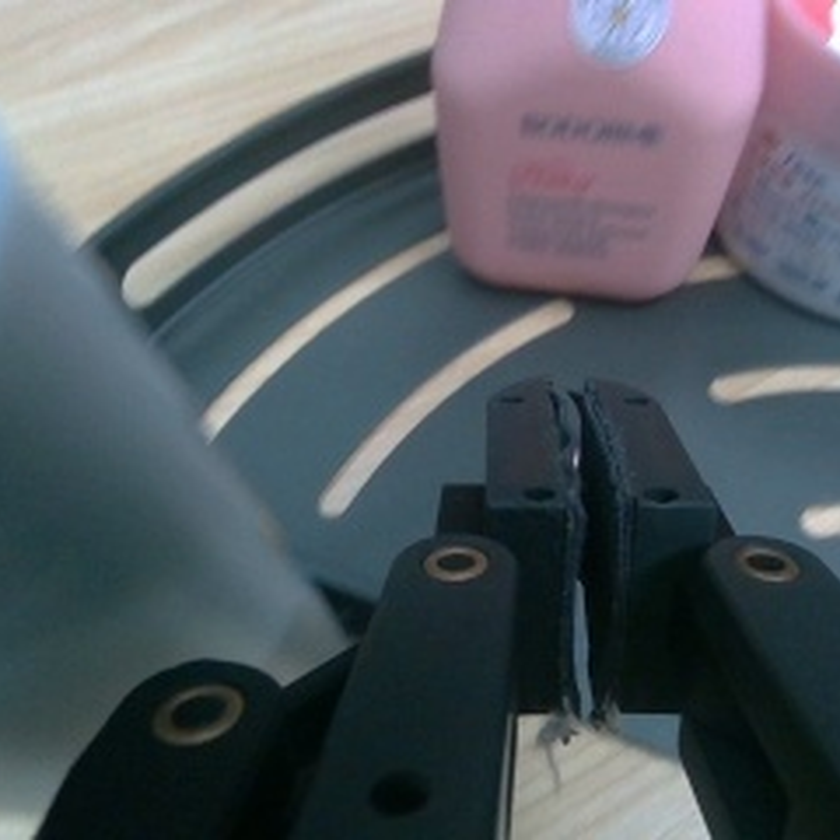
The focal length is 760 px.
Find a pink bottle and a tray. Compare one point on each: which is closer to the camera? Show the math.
Pink bottle: pixel (596, 92), depth ≈ 14.9 cm
Tray: pixel (330, 330), depth ≈ 20.7 cm
Compare the depths: 14.9 < 20.7
Closer: pink bottle
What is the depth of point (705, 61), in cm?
14.5
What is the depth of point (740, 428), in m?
0.192
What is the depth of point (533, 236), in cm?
18.7
